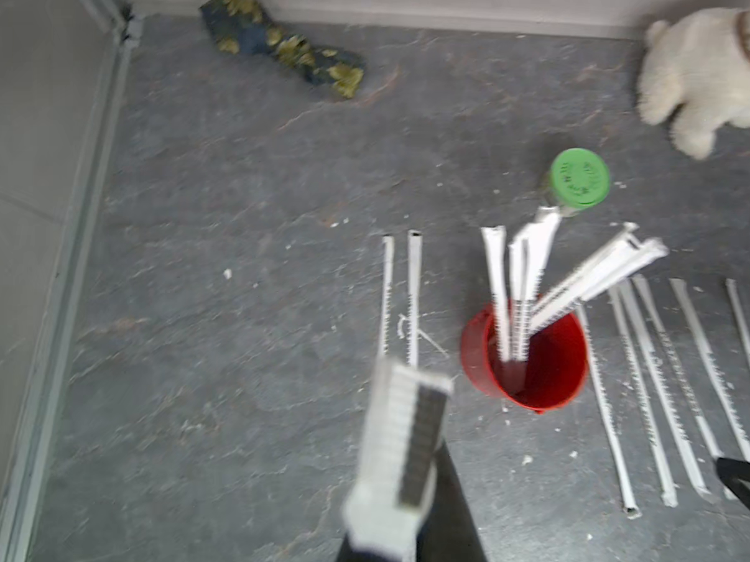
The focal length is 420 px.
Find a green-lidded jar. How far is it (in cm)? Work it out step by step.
Location: (579, 174)
Endpoints: (547, 193), (605, 165)
Size in the image = √((605 − 547)² + (193 − 165)²) = 64 px
True size ≈ 7.6 cm
Depth = focal length × true size / size in the image = 420 × 7.6 / 64 = 49.9 cm
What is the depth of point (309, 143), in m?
0.526
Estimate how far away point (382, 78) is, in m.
0.561
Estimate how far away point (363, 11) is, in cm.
59.0
